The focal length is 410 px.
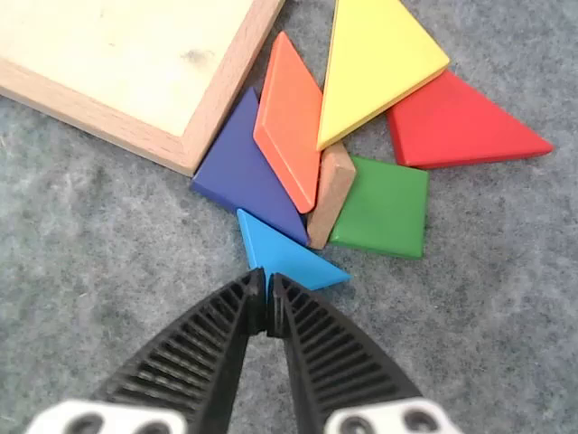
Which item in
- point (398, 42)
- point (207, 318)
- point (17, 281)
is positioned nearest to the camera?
point (207, 318)

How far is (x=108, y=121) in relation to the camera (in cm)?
14.9

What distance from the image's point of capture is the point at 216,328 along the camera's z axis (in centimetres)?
10.1

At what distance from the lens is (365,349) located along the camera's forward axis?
89 millimetres

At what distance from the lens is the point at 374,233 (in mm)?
157

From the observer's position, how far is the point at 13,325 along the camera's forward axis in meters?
0.137

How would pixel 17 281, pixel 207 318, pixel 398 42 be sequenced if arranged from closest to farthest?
pixel 207 318, pixel 17 281, pixel 398 42

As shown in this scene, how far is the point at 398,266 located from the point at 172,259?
0.084m

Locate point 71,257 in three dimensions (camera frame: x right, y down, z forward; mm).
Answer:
(-74, 16, 144)

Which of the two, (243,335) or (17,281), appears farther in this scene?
(17,281)

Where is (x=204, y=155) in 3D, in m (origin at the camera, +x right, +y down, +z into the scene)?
(-0.030, -0.022, 0.155)

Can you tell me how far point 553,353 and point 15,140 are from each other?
216 millimetres

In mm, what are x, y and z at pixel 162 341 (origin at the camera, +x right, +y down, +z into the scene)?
(-28, 29, 93)

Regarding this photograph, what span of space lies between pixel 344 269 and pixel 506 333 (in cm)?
6.6

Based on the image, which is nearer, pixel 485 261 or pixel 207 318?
pixel 207 318

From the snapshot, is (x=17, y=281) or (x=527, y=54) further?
(x=527, y=54)

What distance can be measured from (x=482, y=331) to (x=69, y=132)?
0.563ft

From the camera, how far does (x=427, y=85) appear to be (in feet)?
0.576

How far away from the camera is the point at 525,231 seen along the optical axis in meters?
0.166

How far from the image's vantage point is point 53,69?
15.7 centimetres

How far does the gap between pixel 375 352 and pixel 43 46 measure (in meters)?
0.163

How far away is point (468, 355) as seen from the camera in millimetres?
152
